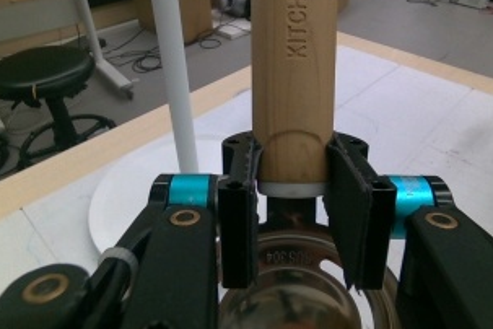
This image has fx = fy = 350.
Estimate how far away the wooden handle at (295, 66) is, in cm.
10.4
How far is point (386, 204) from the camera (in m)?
0.075
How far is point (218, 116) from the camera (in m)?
0.506
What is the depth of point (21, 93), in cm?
99.3
